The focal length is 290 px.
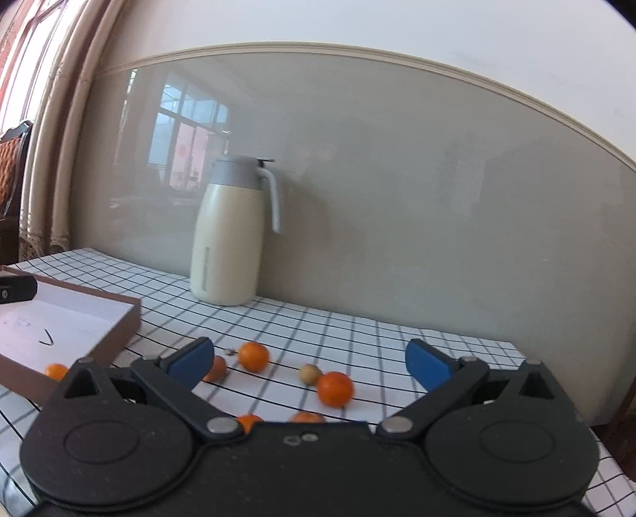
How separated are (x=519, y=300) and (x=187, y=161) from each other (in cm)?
82.0

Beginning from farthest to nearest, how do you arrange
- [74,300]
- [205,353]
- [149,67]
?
1. [149,67]
2. [74,300]
3. [205,353]

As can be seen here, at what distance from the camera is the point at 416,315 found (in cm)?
58.9

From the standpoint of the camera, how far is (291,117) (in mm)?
558

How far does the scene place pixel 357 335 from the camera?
0.510 metres

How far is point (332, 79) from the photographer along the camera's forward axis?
0.530m

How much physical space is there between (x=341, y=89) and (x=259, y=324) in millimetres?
491

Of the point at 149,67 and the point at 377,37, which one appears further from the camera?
the point at 149,67

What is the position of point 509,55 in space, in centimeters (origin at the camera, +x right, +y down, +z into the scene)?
(47.4, -51.3, 44.3)

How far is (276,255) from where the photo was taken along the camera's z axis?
2.012 ft

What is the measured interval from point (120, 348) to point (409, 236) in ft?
1.744

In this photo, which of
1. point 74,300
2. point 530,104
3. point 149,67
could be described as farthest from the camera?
point 149,67

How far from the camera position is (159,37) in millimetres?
570

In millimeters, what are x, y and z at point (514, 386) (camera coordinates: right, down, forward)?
(57, 33, 65)

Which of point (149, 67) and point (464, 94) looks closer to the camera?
point (464, 94)

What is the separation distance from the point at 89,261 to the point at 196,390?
1.778 feet

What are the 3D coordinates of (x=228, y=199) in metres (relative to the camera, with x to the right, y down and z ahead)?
(-0.143, -0.124, 0.491)

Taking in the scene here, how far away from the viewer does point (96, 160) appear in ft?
2.141

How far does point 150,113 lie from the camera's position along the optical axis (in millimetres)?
605

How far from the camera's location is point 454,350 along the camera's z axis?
1.630 feet

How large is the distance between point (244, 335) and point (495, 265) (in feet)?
1.693

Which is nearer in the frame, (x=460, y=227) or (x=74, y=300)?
(x=74, y=300)

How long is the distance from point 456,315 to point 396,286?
15.3cm
